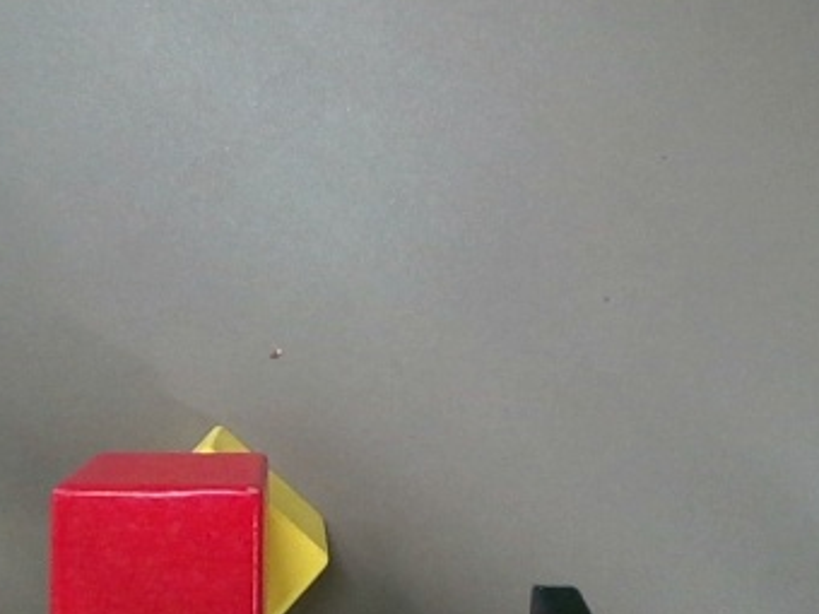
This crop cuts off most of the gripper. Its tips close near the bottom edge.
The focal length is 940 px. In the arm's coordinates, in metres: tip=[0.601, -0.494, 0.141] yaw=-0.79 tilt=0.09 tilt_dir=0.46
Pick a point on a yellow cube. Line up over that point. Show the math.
Yellow cube: pixel (299, 538)
Spot straight below the gripper: (265, 522)
Gap right in the picture ≈ 0.007 m
Gap up in the picture ≈ -0.020 m
Picture right, in the arm's axes = (cos(yaw), sin(yaw)) = (cos(-0.79), sin(-0.79)) = (0.704, -0.710)
Picture up, in the arm's axes = (-sin(yaw), cos(yaw)) = (0.710, 0.704)
Move = gap right * picture right + gap up * picture up = 0.007 * (0.704, -0.710) + (-0.020) * (0.710, 0.704) = (-0.009, -0.019) m
New position = tip + move = (0.601, -0.494) + (-0.009, -0.019) = (0.592, -0.513) m
Length of the move = sqrt((-0.009)^2 + (-0.019)^2) = 0.021 m
Already lined up (within 0.02 m)? 0.021 >= 0.02, so no
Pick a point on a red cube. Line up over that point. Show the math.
Red cube: pixel (157, 576)
Spot straight below the gripper: (265, 522)
Gap right in the picture ≈ -0.025 m
Gap up in the picture ≈ -0.011 m
Picture right, in the arm's axes = (cos(yaw), sin(yaw)) = (cos(-0.79), sin(-0.79)) = (0.704, -0.710)
Picture up, in the arm's axes = (-sin(yaw), cos(yaw)) = (0.710, 0.704)
Move = gap right * picture right + gap up * picture up = -0.025 * (0.704, -0.710) + (-0.011) * (0.710, 0.704) = (-0.025, 0.010) m
New position = tip + move = (0.601, -0.494) + (-0.025, 0.010) = (0.576, -0.484) m
Length of the move = sqrt((-0.025)^2 + 0.010^2) = 0.027 m
Already lined up (within 0.02 m)? 0.027 >= 0.02, so no
